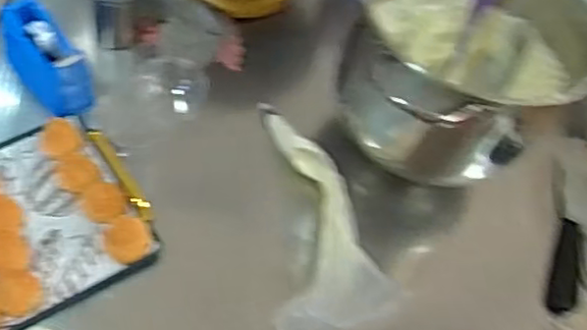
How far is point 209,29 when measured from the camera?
2.876 ft

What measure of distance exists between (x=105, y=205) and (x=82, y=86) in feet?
0.535

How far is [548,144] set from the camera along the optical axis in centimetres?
84.4

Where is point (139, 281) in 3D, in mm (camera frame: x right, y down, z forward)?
(-166, 125, 681)

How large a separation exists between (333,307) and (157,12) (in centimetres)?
50.4

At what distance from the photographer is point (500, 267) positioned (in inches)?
31.45

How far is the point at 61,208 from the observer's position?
0.691 metres

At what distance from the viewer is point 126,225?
0.674 m

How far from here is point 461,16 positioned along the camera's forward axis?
79.5 cm

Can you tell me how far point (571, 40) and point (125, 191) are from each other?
0.479 meters

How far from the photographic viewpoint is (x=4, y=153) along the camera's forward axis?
71.3cm

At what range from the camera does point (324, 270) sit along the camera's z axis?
2.199ft

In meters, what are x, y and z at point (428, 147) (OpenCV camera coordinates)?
(0.140, -0.018, 0.758)

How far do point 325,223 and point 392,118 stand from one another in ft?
0.435

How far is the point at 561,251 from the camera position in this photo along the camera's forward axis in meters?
0.796

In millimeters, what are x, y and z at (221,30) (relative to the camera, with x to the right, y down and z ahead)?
(-102, -181, 885)
